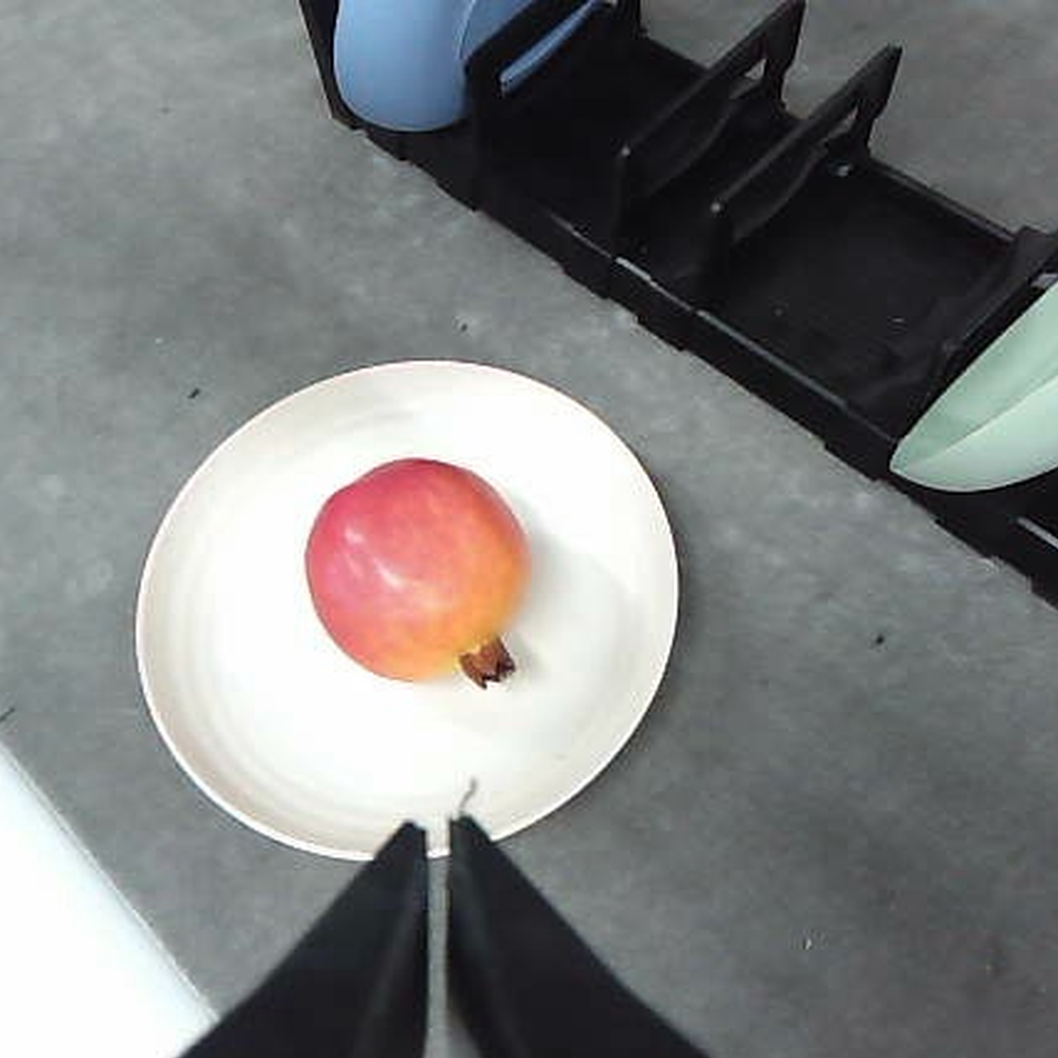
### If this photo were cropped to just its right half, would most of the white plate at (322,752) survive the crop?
No

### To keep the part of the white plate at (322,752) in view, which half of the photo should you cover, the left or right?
Right

